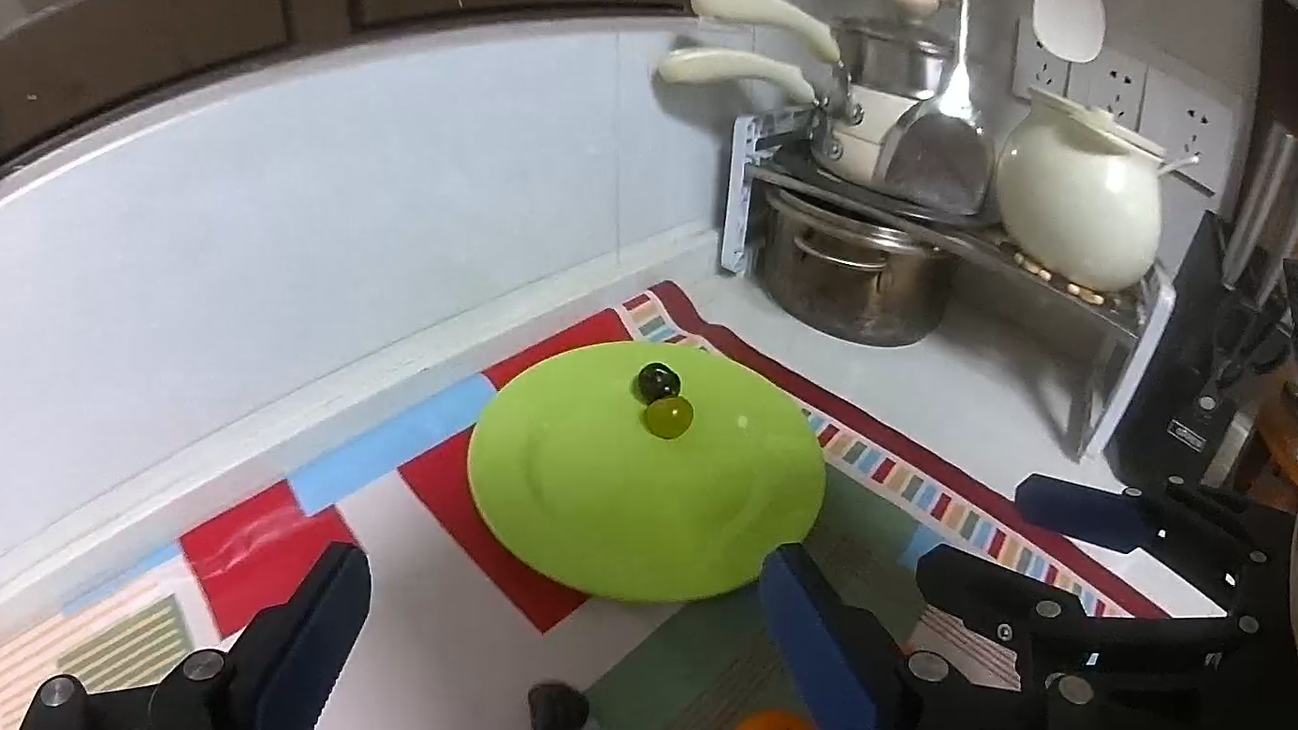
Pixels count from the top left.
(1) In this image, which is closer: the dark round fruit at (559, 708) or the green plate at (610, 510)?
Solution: The dark round fruit
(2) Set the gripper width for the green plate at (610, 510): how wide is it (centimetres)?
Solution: 21.9 centimetres
